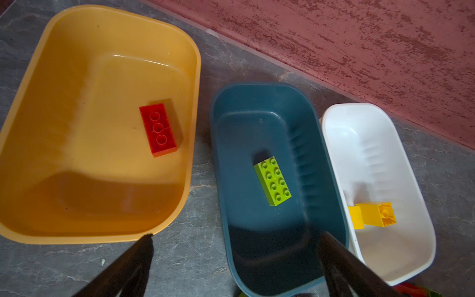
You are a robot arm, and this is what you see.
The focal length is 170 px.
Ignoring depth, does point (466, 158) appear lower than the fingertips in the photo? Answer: no
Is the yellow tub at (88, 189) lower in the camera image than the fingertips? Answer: no
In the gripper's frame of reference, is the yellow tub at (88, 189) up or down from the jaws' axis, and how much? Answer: 1.8 inches down
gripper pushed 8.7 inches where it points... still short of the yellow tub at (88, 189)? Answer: no
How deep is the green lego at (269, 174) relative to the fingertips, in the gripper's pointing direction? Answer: 5.8 inches
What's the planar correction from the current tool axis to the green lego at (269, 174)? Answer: 2.1 inches right, then 2.4 inches down
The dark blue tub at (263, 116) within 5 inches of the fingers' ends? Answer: no
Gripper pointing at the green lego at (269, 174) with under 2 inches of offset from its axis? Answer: no
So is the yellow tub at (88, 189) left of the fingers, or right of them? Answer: left
